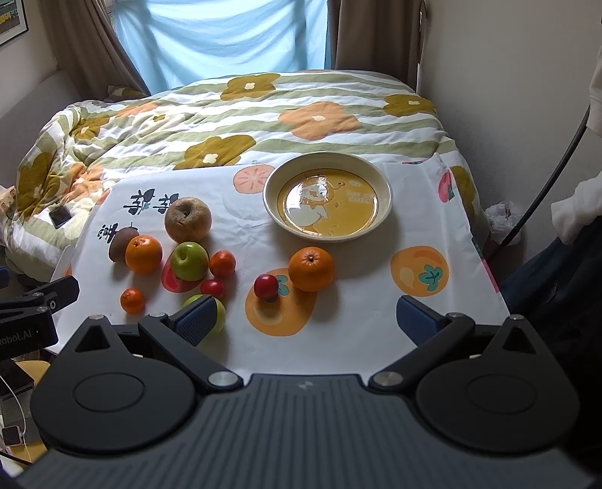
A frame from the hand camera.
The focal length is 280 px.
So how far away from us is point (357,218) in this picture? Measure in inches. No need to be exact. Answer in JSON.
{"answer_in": 17}
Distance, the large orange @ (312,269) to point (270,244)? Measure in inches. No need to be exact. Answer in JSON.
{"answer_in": 4}
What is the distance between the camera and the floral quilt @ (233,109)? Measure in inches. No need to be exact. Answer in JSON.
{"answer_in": 42}
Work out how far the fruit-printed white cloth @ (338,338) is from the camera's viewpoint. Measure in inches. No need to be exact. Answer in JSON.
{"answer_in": 12}
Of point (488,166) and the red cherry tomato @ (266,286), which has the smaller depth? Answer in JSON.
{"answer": "red cherry tomato @ (266,286)"}
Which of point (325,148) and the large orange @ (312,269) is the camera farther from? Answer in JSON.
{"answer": "point (325,148)"}
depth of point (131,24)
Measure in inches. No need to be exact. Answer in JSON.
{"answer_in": 44}
